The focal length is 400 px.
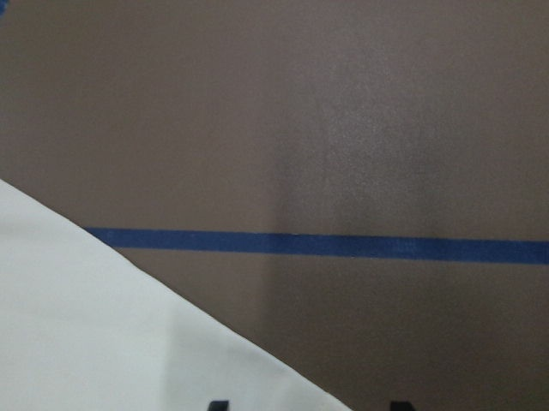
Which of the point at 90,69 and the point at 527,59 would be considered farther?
the point at 90,69

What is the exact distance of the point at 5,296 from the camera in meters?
0.20

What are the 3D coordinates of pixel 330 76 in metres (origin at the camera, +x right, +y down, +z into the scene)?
(0.030, -0.069, 0.215)

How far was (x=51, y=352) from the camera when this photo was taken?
0.18 meters

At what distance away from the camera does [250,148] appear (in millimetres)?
206

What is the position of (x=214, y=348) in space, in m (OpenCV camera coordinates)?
(-0.026, 0.063, 0.172)

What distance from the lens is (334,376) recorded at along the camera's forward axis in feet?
0.53

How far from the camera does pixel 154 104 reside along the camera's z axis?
22.8 cm

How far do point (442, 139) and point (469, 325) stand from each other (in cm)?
8.6

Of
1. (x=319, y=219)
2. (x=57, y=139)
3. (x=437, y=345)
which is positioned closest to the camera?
(x=437, y=345)

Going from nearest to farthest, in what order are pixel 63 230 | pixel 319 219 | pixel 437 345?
pixel 437 345 < pixel 319 219 < pixel 63 230

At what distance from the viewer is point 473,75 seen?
0.656 ft

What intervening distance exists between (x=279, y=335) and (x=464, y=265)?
0.276 feet

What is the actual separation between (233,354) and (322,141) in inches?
4.29

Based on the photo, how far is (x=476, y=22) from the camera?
212mm

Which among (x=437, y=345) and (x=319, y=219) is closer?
(x=437, y=345)

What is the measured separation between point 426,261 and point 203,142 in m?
0.13

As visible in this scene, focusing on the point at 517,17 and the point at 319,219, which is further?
the point at 517,17

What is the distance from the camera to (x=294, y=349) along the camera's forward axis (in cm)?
16.7

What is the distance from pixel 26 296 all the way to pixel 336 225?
0.16m

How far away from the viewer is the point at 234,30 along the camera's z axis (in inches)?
9.39

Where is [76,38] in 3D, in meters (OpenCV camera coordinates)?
(-0.131, -0.110, 0.260)

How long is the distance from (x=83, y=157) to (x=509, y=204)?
218mm
